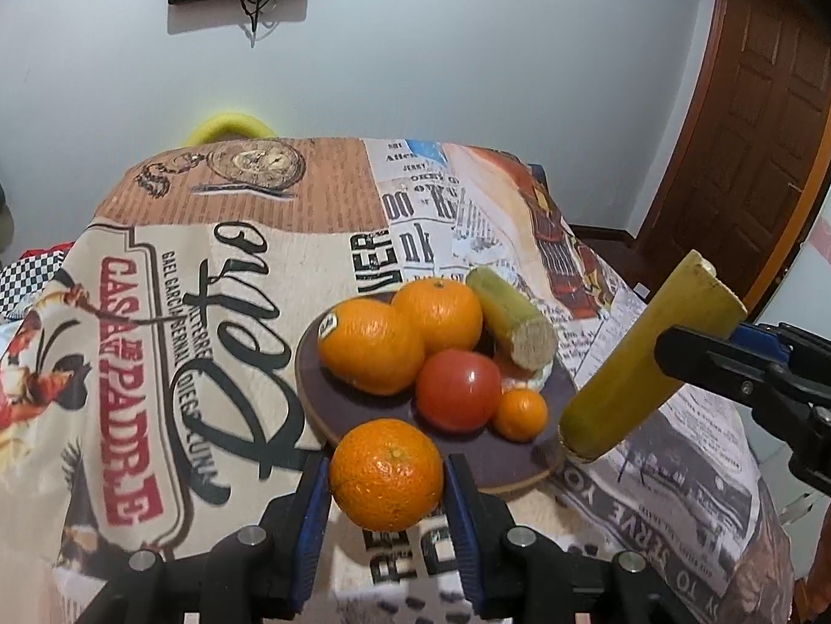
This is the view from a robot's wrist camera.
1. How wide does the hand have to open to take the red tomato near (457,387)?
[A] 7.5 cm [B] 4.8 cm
[B] 4.8 cm
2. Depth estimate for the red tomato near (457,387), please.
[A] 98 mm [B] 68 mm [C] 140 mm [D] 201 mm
[D] 201 mm
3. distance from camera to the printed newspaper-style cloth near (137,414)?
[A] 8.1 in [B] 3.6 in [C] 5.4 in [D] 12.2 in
[A] 8.1 in
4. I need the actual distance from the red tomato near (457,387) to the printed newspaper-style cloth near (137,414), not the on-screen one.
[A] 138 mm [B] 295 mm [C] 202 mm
[C] 202 mm
